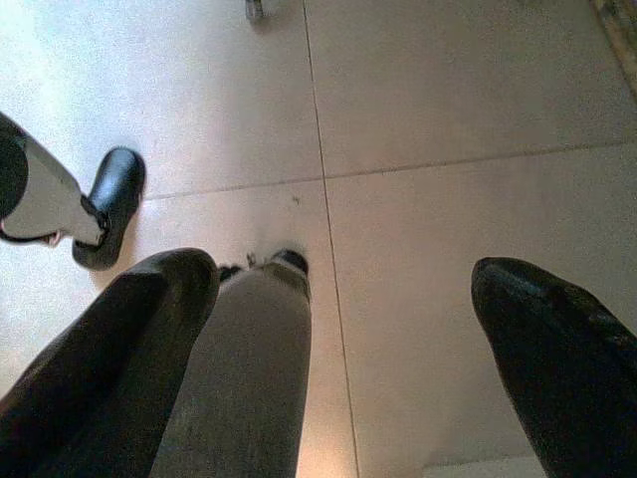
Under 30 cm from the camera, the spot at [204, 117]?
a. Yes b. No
b
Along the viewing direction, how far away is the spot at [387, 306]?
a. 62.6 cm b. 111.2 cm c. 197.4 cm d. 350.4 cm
a
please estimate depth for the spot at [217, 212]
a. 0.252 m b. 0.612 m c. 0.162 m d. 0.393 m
b
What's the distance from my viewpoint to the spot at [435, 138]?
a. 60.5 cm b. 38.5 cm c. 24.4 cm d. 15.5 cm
a
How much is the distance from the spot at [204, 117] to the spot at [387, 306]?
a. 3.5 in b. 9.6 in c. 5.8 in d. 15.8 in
d
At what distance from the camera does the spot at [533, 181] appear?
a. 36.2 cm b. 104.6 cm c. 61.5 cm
c
